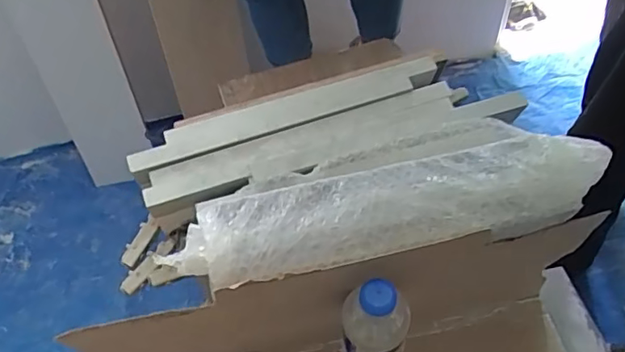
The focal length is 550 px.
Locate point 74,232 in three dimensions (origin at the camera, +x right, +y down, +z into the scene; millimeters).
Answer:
(-622, 147, 1443)

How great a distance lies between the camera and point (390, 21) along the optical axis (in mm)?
1214

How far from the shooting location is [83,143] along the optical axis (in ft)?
5.02

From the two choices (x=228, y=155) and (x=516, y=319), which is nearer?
(x=228, y=155)

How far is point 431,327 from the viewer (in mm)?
673

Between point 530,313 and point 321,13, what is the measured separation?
667mm

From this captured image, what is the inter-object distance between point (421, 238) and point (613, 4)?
1.538 feet

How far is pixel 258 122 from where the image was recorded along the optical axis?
1.986ft

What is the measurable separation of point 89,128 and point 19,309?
49.3 centimetres

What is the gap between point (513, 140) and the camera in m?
0.53

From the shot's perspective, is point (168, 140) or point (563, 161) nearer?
point (563, 161)

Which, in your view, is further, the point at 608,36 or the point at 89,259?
the point at 89,259

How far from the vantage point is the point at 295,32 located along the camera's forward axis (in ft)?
3.67

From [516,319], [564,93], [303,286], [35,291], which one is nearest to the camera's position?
[303,286]

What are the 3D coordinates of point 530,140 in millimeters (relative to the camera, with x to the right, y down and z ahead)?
(207, -34, 523)

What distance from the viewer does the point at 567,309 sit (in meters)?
0.68

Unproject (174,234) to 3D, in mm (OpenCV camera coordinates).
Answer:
(-162, 69, 648)

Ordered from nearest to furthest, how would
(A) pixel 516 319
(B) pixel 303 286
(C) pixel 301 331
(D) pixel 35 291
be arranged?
(B) pixel 303 286 < (C) pixel 301 331 < (A) pixel 516 319 < (D) pixel 35 291

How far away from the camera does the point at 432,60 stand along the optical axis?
650 mm

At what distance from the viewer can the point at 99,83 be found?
141.7 centimetres

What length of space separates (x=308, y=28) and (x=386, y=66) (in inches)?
18.97

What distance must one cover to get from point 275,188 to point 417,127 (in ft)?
0.55

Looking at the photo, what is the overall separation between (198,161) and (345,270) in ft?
0.71
